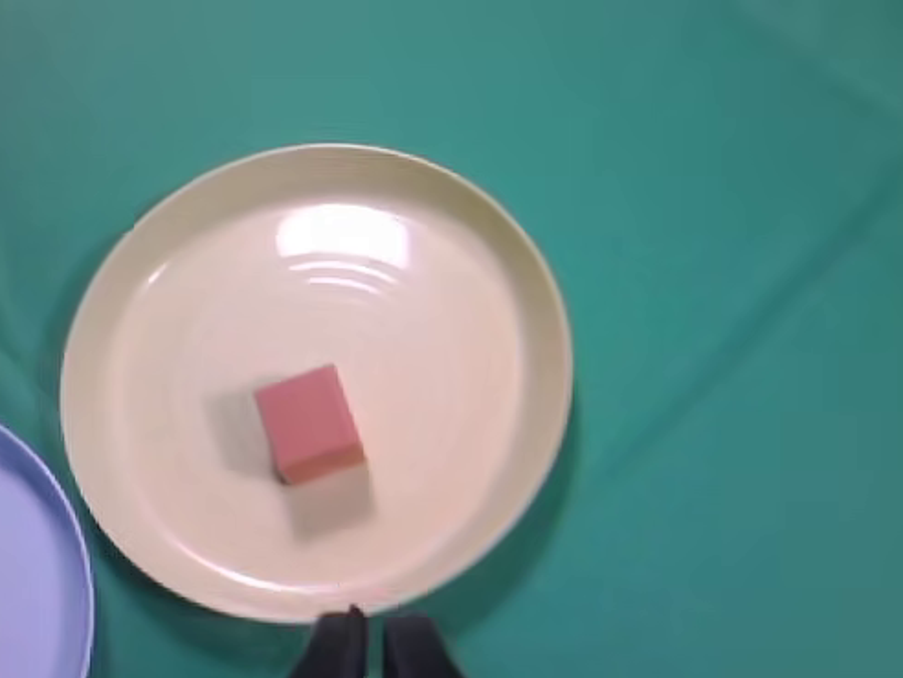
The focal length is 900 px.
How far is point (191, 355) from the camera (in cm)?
37.5
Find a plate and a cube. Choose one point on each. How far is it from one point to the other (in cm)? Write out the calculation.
Plate: pixel (362, 261), depth ≈ 38.3 cm
Cube: pixel (305, 412), depth ≈ 32.9 cm
Offset in the image plane ≈ 6.7 cm
Depth offset = 38.3 - 32.9 = 5.4 cm
Total distance = √(offset in the image plane² + depth offset²) = √(6.7² + 5.4²) = 8.6 cm
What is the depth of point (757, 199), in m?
0.386
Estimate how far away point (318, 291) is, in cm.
38.1
